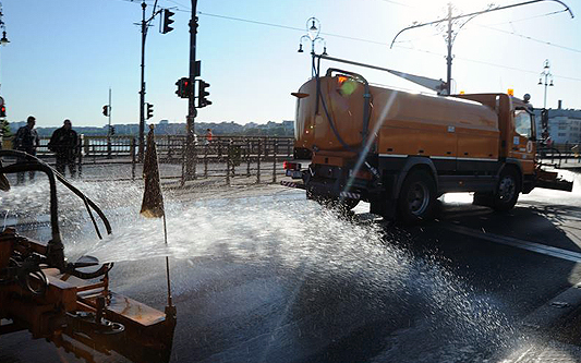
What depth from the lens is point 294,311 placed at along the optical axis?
14.9 ft

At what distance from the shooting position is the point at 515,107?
38.6 feet

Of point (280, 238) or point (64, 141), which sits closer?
point (280, 238)

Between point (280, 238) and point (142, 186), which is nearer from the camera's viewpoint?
point (280, 238)

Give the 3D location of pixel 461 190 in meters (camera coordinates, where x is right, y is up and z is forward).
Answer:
(3.64, -0.18, 10.73)

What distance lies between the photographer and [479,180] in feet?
36.4

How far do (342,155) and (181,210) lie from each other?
3.35 m

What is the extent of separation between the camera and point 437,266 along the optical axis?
20.8 feet

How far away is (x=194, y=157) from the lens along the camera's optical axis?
15954 millimetres

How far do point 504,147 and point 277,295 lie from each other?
865cm

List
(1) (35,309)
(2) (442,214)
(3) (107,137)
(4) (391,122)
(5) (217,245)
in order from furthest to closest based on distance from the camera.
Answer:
(3) (107,137), (2) (442,214), (4) (391,122), (5) (217,245), (1) (35,309)

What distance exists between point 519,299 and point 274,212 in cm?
588

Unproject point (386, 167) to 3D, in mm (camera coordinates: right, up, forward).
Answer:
(1759, 261, 9212)

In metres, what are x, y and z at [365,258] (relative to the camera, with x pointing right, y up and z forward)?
(0.99, -1.02, 6.65)

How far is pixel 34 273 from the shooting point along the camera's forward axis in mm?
2708

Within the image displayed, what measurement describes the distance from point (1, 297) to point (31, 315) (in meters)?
0.27

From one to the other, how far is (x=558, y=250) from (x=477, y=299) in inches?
125

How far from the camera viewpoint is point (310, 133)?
10305 mm

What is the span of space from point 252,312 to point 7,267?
2.21m

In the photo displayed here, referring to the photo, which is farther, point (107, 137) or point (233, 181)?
point (107, 137)

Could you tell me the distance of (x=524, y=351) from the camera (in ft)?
12.9

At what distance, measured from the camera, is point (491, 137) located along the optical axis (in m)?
11.3

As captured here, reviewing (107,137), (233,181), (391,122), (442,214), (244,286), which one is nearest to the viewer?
(244,286)
